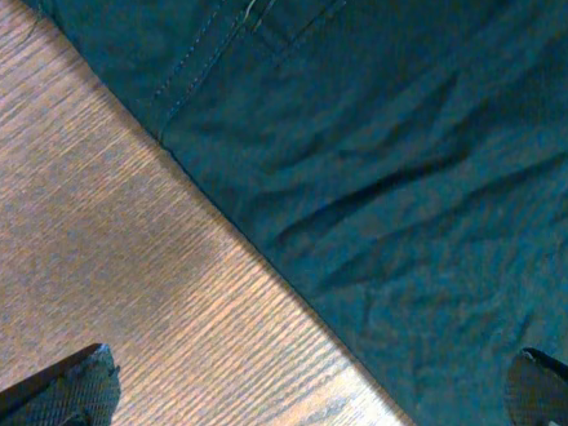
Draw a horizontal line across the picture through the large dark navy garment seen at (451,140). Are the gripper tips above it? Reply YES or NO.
NO
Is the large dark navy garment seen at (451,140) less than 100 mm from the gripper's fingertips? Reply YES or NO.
NO
